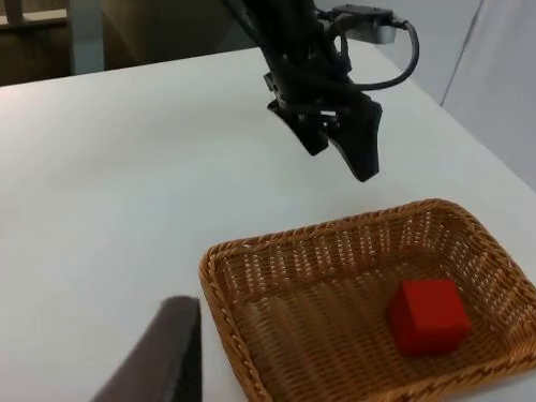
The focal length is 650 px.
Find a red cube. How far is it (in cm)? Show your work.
Location: (430, 315)
Edge pixels: (387, 320), (468, 315)
Apparent span = √((468 − 387)² + (320 − 315)²) = 81 px
True span ≈ 7.2 cm
Distance = focal length × true span / apparent span = 650 × 7.2 / 81 = 57.8 cm
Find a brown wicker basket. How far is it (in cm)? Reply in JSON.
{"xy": [243, 294], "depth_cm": 61.7}
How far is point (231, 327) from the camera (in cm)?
53.7
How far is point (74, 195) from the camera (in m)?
0.72
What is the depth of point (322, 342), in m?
0.60
